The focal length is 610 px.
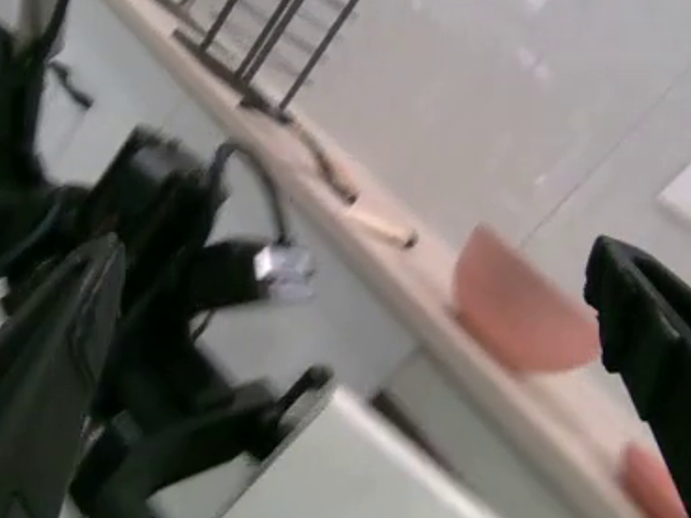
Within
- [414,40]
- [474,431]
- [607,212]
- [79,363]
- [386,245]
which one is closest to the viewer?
[79,363]

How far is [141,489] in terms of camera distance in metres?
0.24

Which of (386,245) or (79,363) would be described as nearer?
(79,363)

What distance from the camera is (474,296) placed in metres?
0.49

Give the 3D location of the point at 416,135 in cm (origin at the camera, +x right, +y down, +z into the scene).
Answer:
(13.9, -24.5, 123.5)

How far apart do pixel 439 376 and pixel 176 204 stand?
0.835ft

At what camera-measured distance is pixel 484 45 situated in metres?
1.20

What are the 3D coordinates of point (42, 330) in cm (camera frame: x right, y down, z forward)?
(-4.7, 1.1, 9.2)

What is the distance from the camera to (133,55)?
770 millimetres

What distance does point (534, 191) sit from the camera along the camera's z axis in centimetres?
108.2

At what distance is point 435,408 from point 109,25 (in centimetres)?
69.1

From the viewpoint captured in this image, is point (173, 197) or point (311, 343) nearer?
point (173, 197)

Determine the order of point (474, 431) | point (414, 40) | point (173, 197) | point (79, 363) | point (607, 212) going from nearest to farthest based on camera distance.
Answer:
point (79, 363) → point (173, 197) → point (474, 431) → point (607, 212) → point (414, 40)

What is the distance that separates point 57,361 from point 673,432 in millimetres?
94

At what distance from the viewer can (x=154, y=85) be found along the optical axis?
725 mm

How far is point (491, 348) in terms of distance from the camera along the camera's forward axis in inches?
18.70

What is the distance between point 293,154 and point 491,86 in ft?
2.26

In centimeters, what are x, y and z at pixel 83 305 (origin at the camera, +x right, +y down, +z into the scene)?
(-4.4, 0.8, 10.1)

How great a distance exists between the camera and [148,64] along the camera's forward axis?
29.31 inches

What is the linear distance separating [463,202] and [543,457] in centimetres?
79.2

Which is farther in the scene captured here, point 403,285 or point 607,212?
point 607,212

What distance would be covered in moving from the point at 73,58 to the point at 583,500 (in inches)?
33.44

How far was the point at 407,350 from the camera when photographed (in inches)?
18.50
